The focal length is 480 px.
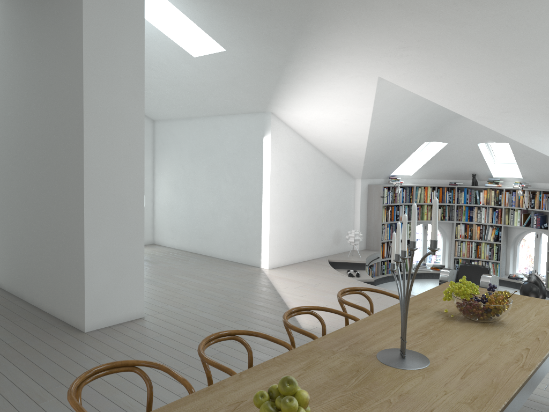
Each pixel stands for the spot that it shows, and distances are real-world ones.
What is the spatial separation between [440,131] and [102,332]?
681 cm

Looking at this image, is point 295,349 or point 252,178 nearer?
point 295,349

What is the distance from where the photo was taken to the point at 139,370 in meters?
2.53

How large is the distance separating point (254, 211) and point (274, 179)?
663 mm

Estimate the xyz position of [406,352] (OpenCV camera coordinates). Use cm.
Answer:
(69, 84, 249)

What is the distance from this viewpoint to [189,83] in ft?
25.2

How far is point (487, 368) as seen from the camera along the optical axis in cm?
234

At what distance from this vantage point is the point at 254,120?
26.4 feet

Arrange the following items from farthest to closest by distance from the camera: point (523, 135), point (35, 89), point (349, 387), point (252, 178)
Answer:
point (252, 178) → point (523, 135) → point (35, 89) → point (349, 387)

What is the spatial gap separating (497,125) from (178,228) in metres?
6.15

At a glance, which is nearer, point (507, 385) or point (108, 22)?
point (507, 385)

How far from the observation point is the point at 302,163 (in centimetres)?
849

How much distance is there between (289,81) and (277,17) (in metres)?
1.40

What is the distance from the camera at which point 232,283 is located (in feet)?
23.0

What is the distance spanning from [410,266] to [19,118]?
5398mm

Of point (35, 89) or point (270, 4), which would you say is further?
point (35, 89)

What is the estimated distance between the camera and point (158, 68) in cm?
746

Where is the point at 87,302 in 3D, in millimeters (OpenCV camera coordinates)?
(-1934, 1149, 4920)

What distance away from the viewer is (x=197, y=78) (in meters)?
7.39

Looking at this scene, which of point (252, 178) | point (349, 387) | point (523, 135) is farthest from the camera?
point (252, 178)

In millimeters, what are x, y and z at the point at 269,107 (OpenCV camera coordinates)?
(-82, -1359, 7629)

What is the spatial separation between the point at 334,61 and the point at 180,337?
362cm

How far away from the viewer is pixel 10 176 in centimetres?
614
